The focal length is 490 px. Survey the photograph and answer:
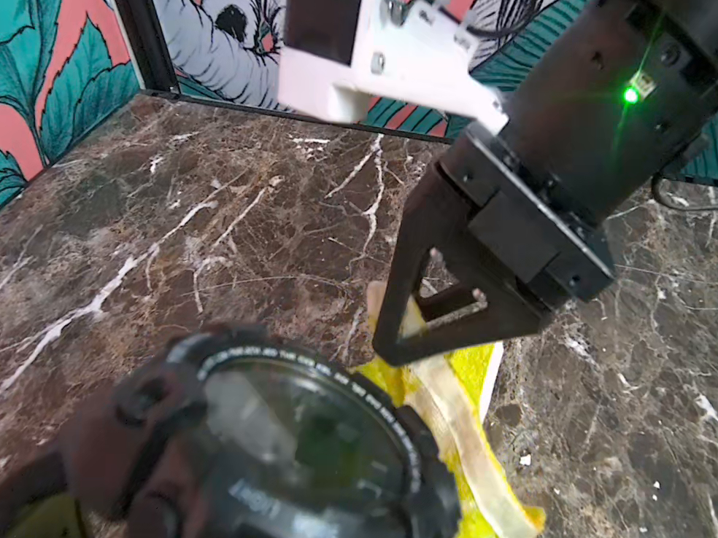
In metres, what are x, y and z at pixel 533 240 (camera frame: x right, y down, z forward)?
(0.052, -0.008, 0.142)

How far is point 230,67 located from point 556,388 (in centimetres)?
54.6

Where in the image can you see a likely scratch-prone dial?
(309, 447)

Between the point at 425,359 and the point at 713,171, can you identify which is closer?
the point at 425,359

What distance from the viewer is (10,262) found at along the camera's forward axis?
0.444m

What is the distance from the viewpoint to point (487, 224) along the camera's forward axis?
5.74 inches

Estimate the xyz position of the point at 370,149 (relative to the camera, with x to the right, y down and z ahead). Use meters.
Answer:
(0.015, -0.118, 0.531)

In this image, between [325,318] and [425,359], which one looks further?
[325,318]

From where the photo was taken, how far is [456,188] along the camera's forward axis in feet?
0.510

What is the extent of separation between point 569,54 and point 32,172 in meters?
0.579

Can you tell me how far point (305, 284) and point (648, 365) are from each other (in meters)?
0.267

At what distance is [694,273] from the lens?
38.5 cm

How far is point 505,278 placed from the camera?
0.507ft

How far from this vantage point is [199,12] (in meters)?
0.626

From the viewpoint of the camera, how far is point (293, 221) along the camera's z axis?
0.460 meters

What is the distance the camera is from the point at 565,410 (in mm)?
311

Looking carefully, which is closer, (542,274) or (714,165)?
(542,274)

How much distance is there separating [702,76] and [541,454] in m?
0.231
